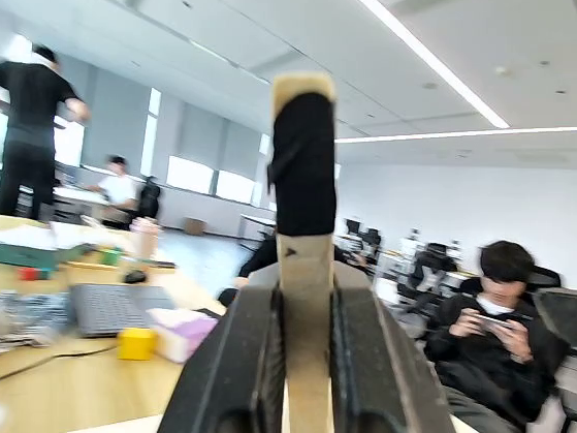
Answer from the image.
I want to know how far pixel (321,422) is from the camera. (Unit: inches) 3.5 inches
How far do you reckon the point at (302,270) is from pixel (148,350) in inches? 26.5 inches
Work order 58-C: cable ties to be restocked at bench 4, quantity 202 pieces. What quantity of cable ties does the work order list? The work order lists 202 pieces.
Going by depth from the camera, is pixel (187,340) the nearer one relative to the point at (302,270)? Return a boolean. False
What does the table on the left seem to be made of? It seems to be made of wood or a wood-look material.
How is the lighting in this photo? The room is very brightly lit, with the windows and ceiling lights looking washed out.
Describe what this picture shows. A gripper holds an upright light-coloured strip with a black wrapping near its top, in a bright office-like room with a cluttered table on the left, a seated person looking at a handheld device on the right, and other people in the background.
